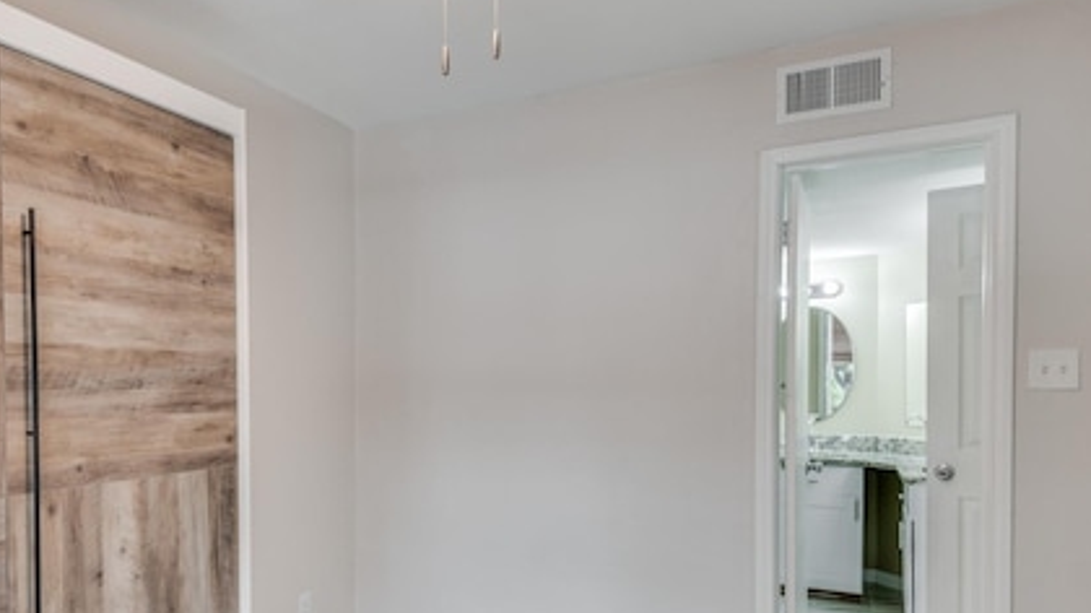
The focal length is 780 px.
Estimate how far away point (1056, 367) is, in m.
2.40
